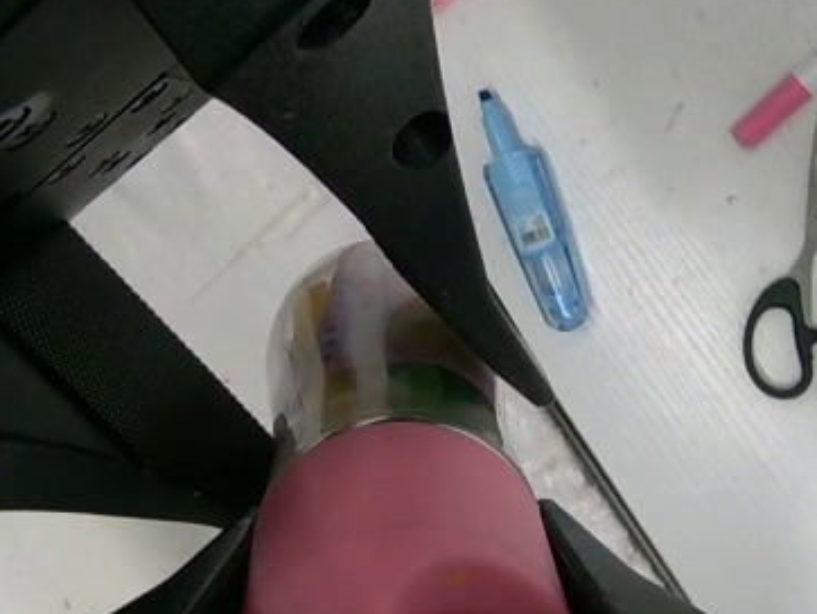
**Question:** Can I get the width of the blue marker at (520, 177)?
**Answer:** 27 mm

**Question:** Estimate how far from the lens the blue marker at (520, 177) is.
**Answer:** 395 mm

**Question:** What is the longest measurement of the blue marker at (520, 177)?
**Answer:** 115 mm

